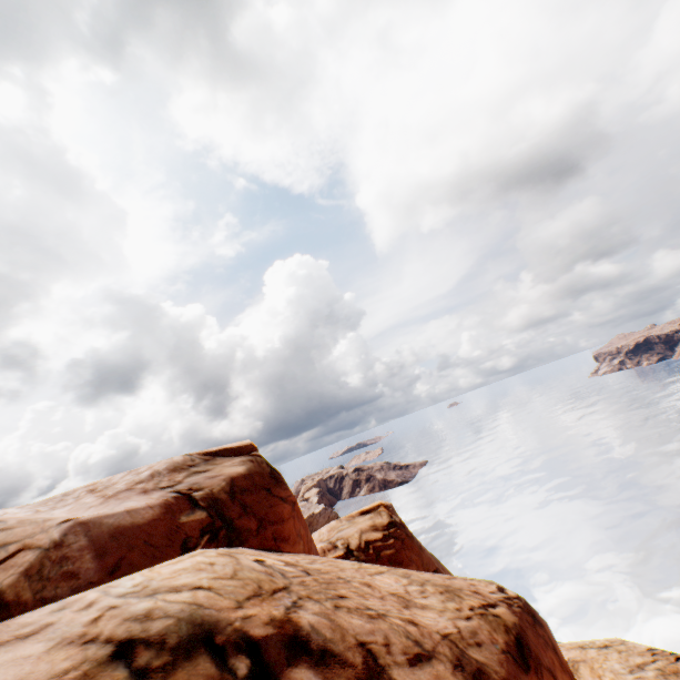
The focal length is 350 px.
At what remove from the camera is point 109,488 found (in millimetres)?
11598

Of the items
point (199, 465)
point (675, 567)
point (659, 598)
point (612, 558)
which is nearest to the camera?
point (199, 465)

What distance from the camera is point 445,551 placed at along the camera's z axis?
62104mm

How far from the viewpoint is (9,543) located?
718 cm

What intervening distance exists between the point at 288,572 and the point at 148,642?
3.97 metres

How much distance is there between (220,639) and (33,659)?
189cm

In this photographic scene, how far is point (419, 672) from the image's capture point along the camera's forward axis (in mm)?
5036

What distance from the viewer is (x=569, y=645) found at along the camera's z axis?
14.7m

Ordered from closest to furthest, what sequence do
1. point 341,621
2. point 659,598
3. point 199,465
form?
point 341,621 → point 199,465 → point 659,598

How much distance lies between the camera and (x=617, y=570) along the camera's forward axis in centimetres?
4188

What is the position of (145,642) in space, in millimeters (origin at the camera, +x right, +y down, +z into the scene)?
(-2224, 3485, 3981)

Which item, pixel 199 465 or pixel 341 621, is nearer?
pixel 341 621

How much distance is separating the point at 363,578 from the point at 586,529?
6127 cm

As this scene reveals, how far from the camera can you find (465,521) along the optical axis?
7137 cm

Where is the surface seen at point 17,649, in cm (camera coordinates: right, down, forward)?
(-350, 337, 375)

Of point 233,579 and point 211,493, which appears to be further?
point 211,493

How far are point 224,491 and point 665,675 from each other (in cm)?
1645

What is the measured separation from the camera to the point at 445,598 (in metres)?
8.07

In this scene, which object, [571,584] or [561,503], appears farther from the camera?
[561,503]

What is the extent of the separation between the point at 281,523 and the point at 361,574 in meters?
4.42

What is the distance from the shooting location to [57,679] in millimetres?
3396

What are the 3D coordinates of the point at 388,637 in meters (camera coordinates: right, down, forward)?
(0.76, 4.71, 5.54)

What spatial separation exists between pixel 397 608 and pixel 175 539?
19.0ft
